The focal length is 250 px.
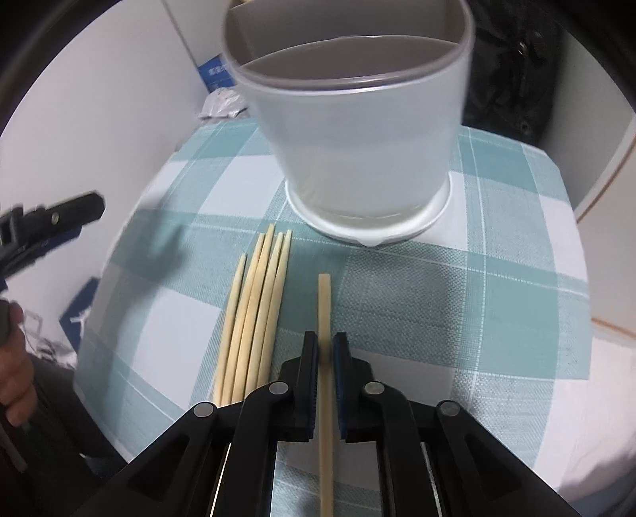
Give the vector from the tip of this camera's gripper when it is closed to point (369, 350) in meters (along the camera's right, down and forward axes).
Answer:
(0.022, 0.002, -0.008)

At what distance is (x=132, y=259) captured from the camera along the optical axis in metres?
0.183

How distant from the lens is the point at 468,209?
14.4 cm

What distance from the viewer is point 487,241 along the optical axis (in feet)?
0.434

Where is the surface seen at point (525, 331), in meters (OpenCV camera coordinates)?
(0.117, 0.033, 0.105)

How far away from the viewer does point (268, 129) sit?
89 millimetres

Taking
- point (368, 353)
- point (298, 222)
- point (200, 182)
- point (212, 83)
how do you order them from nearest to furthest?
1. point (368, 353)
2. point (298, 222)
3. point (200, 182)
4. point (212, 83)

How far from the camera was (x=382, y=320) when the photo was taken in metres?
0.126

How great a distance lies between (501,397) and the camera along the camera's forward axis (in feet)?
0.311

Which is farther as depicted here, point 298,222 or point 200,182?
point 200,182

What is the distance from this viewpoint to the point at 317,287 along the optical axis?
141 mm

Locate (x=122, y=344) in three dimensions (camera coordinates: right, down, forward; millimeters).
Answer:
(-169, 57, 147)

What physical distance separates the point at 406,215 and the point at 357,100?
77 millimetres

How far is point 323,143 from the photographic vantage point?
0.082 meters

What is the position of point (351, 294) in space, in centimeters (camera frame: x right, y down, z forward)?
(1.5, 1.0, 13.6)

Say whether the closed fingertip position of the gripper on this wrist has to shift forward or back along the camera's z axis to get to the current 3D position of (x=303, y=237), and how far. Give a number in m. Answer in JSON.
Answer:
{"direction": "forward", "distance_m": 0.028}

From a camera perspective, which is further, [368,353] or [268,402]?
[368,353]

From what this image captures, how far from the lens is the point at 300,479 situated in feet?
0.317

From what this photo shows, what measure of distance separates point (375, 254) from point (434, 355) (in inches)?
2.64

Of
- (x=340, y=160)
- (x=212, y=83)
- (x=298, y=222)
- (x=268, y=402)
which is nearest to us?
(x=268, y=402)

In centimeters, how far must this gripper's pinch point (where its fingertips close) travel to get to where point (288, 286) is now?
4.1

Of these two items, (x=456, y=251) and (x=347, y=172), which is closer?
(x=347, y=172)

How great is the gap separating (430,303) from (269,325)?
9.0 centimetres

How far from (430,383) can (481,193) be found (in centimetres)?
13.8

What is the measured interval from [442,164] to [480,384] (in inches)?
4.47

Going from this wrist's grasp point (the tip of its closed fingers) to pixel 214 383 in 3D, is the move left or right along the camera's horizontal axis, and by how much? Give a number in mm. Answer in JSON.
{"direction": "left", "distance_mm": 67}
